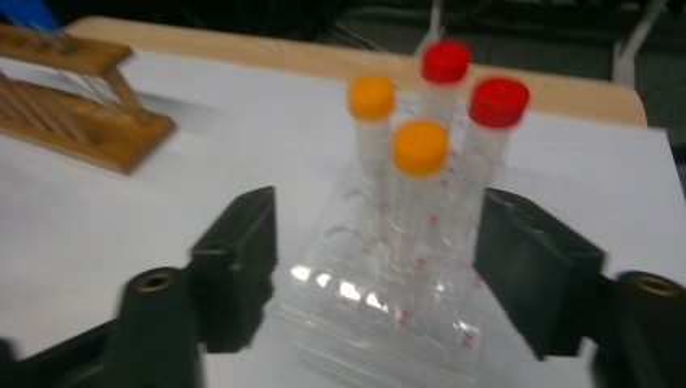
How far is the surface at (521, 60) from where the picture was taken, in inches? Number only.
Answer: 55.8
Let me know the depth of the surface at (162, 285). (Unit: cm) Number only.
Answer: 6.6
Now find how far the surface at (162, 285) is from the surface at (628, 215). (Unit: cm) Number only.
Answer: 28.4
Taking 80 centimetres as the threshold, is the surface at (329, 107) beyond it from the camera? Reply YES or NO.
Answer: NO
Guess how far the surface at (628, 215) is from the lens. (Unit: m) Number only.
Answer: 0.236
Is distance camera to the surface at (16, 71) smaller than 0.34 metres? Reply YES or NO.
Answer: NO
